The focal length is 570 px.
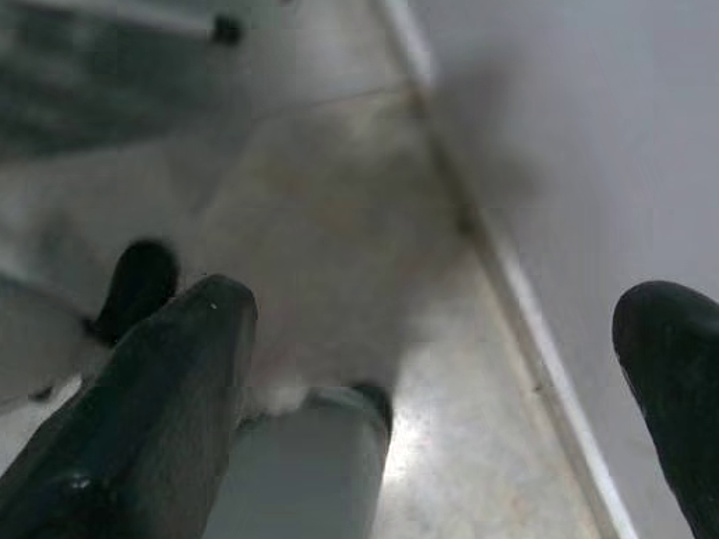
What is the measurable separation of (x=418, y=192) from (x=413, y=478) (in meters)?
0.306

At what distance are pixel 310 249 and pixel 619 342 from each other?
1.727 ft

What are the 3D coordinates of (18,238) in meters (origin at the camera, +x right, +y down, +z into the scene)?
(-0.376, -0.034, 0.637)

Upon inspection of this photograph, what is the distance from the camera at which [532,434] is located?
590 mm

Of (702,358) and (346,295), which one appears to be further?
(346,295)

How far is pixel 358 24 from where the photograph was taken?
2.032 feet

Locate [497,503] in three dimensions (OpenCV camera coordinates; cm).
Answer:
(14.6, 24.9, 59.2)

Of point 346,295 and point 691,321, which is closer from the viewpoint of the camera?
point 691,321

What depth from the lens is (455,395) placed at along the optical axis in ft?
1.962

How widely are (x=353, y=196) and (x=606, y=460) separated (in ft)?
1.230

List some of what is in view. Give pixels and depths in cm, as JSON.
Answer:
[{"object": "light skirting strip", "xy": [497, 260], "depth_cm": 58.9}]

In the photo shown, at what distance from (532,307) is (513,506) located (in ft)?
0.702

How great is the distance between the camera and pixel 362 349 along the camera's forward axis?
606mm

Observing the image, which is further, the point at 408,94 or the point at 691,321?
the point at 408,94

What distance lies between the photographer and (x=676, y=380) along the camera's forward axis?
79 mm

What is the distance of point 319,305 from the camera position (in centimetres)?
61.1

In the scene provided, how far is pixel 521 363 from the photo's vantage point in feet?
1.943

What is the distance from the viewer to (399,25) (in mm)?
545
